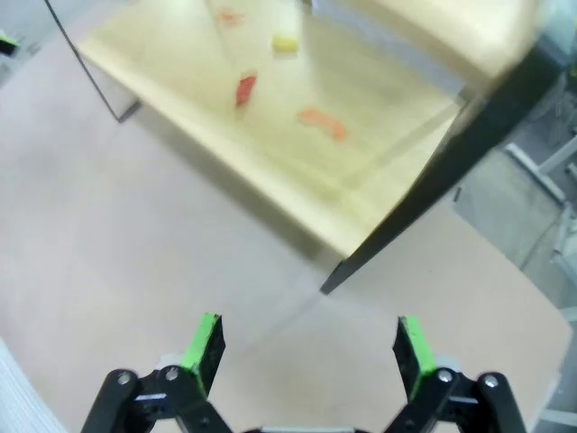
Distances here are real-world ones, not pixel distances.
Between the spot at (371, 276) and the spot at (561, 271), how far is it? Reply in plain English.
I get 132.2 centimetres.

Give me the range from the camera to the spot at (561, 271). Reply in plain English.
That's 105.5 centimetres.

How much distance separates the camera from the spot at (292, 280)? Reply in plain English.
Maybe 38.3 centimetres.

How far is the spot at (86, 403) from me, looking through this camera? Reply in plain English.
The spot at (86, 403) sits about 36.0 centimetres away.

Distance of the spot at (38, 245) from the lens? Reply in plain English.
Close to 43.9 centimetres.

